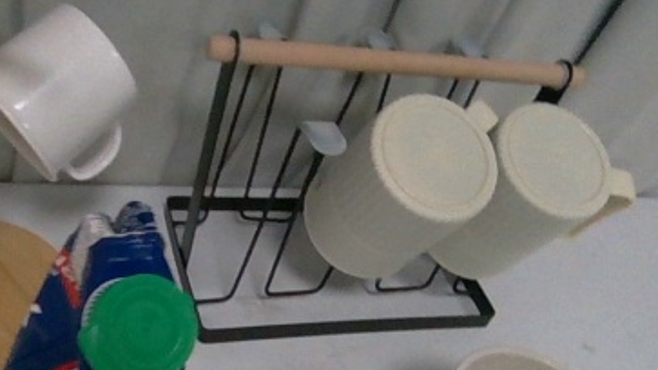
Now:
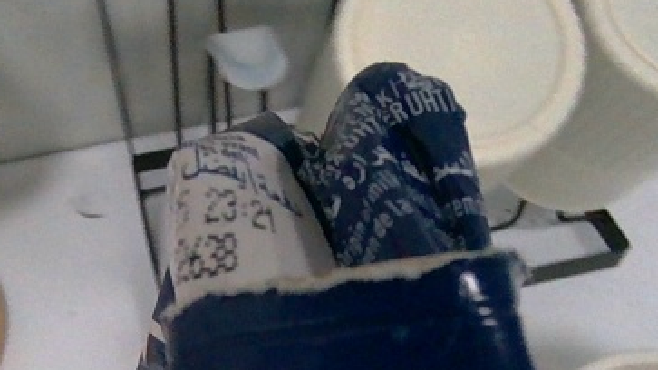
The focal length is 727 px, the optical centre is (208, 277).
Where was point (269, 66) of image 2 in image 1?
[338, 143]
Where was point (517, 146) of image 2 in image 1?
[460, 214]
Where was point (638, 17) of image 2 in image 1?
[525, 161]
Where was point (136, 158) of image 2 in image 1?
[170, 199]
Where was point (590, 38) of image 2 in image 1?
[499, 166]
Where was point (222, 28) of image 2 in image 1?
[265, 120]
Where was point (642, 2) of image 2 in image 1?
[527, 154]
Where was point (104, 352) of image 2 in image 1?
hidden
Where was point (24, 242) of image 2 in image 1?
hidden
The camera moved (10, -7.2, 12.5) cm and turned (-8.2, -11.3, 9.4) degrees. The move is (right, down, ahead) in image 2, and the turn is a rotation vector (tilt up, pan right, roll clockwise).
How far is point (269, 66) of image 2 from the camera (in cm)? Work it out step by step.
Match in image 1: (338, 143)
Lens distortion: small
Corrected for the turn = (338, 143) rotated by (8.2, 11.3, -9.4) degrees = (466, -13)
Shift in x = 466 − 269 = 197 px
Pixels from centre = 466 − 208 = 258 px
Depth = (focal length × move right − pixels from centre × move ahead) / shift = (727 × 10 − 258 × 12.5) / 197 = (7270 − 3225) / 197 = 4045 / 197 = 20.5 cm
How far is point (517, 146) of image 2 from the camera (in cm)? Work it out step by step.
Match in image 1: (460, 214)
Lens distortion: small
Corrected for the turn = (460, 214) rotated by (8.2, 11.3, -9.4) degrees = (620, 37)
Shift in y = 37 − 146 = -109 px
Pixels from centre = 37 − 277 = -240 px
Depth = (focal length × move down − pixels from centre × move ahead) / shift = (727 × (-7.2) − (-240) × 12.5) / (-109) = (-5234.4 − (-3000)) / (-109) = -2234.4 / (-109) = 20.5 cm
